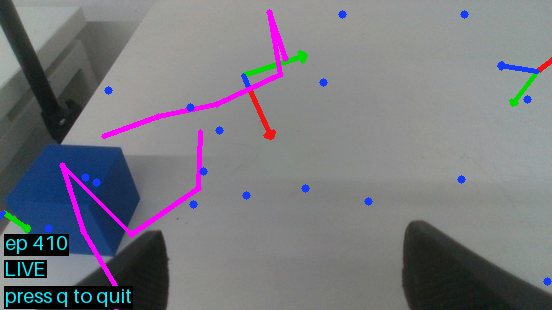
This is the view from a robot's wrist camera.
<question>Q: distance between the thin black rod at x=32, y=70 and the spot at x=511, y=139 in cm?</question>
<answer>44.8 cm</answer>
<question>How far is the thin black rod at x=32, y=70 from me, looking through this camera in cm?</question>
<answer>39.3 cm</answer>
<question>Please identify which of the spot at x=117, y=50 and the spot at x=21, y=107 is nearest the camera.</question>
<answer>the spot at x=21, y=107</answer>
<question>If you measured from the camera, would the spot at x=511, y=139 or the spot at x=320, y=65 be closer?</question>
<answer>the spot at x=511, y=139</answer>
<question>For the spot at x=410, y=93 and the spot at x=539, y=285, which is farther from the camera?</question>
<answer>the spot at x=410, y=93</answer>
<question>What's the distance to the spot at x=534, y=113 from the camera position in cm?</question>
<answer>34.2 cm</answer>
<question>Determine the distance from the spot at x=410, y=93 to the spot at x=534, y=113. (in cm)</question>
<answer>10.5 cm</answer>
